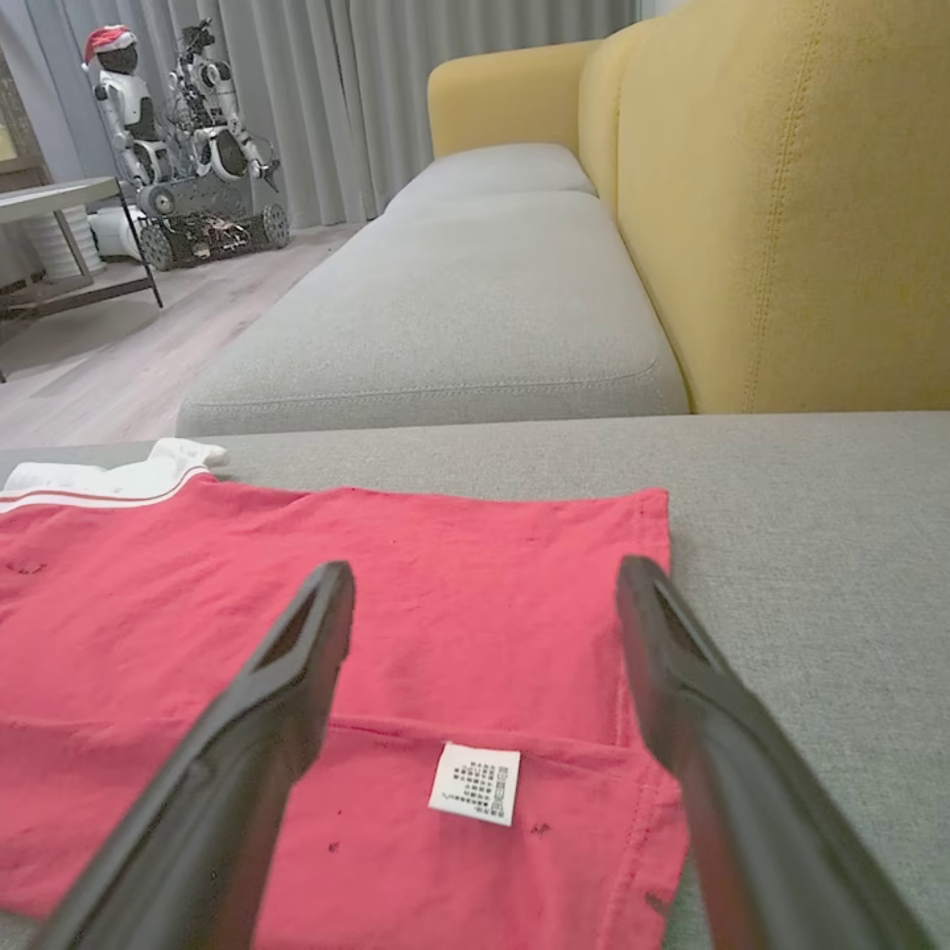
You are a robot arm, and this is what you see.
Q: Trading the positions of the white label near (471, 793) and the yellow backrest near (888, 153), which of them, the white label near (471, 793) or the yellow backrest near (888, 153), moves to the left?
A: The yellow backrest.
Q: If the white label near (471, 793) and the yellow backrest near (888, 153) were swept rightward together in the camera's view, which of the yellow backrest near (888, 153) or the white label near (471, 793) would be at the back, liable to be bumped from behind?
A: The white label.
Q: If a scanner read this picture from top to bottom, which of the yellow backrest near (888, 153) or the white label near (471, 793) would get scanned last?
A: The white label.
